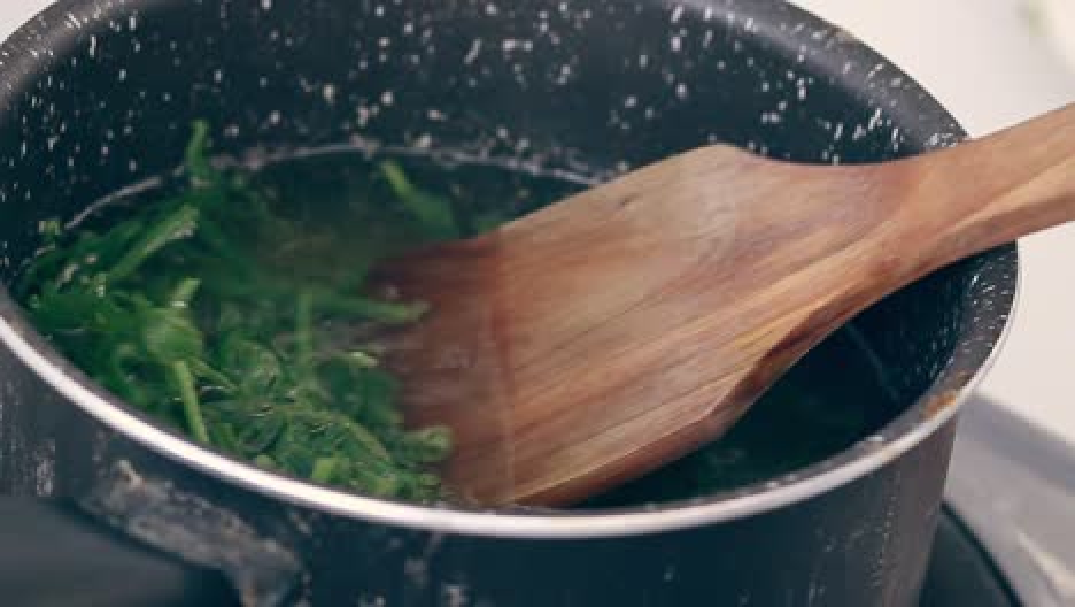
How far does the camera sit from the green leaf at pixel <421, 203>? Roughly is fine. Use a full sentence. Looking through the camera, the green leaf at pixel <421, 203> is about 54 cm away.
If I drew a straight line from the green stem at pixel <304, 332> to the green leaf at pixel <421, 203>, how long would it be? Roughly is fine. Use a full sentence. The distance separating the green stem at pixel <304, 332> and the green leaf at pixel <421, 203> is roughly 6 cm.
